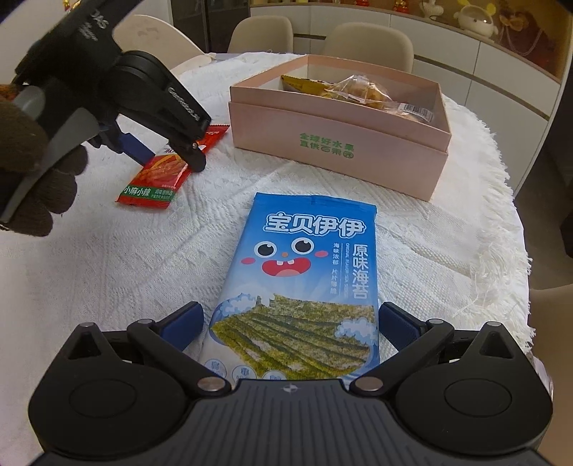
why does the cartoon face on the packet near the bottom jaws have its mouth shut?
its mouth isn't shut, it's wide open in a big smile.

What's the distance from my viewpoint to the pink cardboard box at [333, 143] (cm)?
20.3

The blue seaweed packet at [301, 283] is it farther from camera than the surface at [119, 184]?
Nope

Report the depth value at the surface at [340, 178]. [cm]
21.6

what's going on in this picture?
black gripper jaws are around a blue snack packet on a white cloth-covered table, with another black gripper by a red and green packet on the left and a pink box of packets behind.

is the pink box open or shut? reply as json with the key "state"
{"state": "open"}

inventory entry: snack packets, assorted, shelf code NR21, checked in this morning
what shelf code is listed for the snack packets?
shelf code NR21

